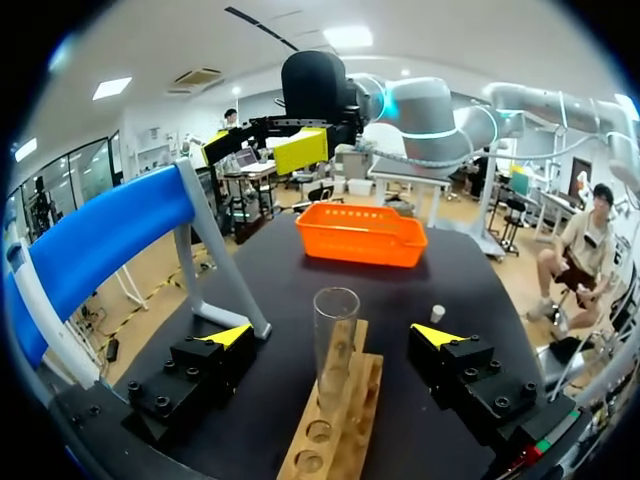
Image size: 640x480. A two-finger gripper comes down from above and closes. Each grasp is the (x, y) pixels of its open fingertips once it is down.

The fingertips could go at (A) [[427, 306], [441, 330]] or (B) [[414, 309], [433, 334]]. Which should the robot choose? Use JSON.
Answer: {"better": "A", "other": "misses"}

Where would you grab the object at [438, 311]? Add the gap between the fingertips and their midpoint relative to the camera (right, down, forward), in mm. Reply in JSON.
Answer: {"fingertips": [[425, 313], [446, 322]], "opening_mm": 43, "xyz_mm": [182, 118, 323]}

